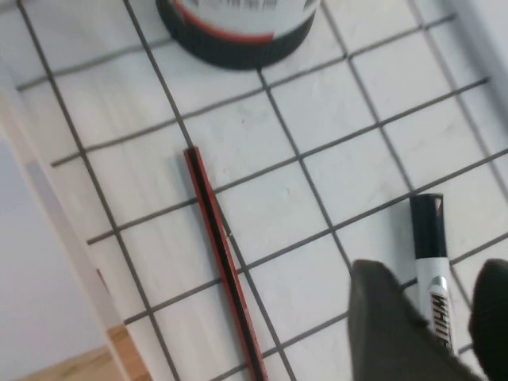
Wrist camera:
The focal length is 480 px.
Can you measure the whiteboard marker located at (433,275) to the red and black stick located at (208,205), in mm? 116 mm
